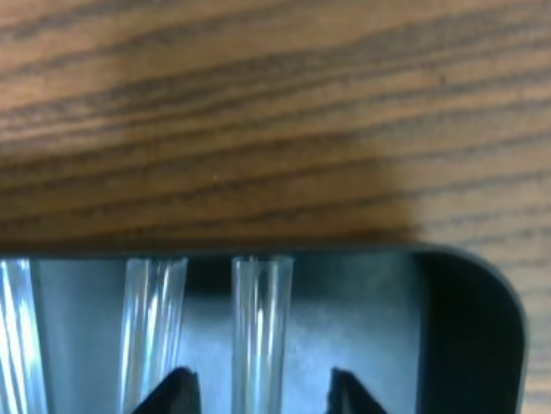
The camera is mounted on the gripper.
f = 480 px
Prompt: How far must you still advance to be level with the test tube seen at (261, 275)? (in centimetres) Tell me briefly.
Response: The test tube seen at (261, 275): 5.0 cm.

